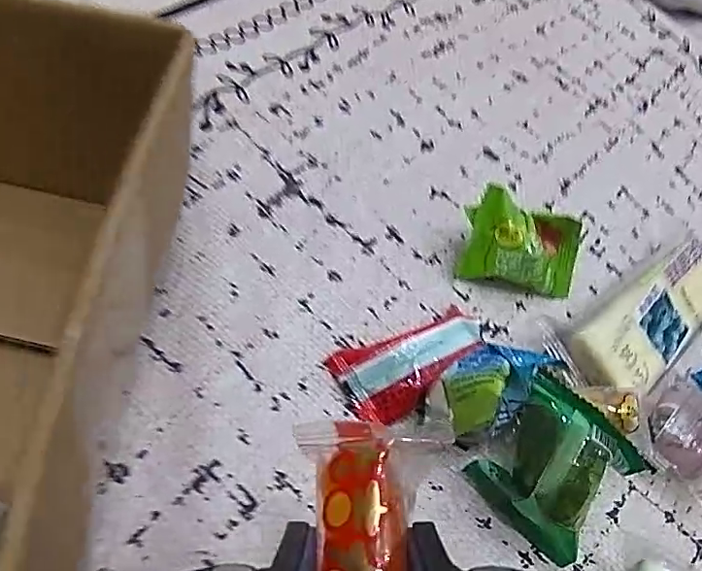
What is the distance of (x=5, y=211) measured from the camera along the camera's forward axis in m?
0.262

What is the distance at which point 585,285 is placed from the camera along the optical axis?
340 mm

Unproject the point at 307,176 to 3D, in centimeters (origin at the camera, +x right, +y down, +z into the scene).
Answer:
(-1.9, -4.9, 31.9)

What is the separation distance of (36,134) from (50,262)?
0.160 feet

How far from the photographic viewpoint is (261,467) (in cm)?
24.0

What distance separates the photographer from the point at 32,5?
0.208 metres

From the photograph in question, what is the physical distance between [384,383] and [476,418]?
41 millimetres

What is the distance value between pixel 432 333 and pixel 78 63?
16.4 centimetres

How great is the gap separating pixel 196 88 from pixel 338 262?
111mm

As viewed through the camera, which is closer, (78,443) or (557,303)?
(78,443)

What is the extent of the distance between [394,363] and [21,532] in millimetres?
168

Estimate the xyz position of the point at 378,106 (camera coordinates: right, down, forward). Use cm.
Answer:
(1.4, -9.2, 36.3)

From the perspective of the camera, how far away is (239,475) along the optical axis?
23.4 centimetres

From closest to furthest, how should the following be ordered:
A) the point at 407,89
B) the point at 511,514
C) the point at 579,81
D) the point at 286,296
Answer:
1. the point at 511,514
2. the point at 286,296
3. the point at 407,89
4. the point at 579,81

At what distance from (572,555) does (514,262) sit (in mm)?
127

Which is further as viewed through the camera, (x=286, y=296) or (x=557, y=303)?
(x=557, y=303)

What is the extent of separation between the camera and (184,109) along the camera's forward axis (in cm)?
22.3

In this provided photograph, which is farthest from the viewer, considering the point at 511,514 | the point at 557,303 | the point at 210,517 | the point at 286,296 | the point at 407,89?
the point at 407,89

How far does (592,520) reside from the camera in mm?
263

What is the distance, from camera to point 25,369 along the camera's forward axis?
232mm

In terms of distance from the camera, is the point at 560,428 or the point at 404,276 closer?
the point at 560,428

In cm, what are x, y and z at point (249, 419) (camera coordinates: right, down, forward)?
(-3.6, 4.7, 24.8)

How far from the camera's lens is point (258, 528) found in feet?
0.741
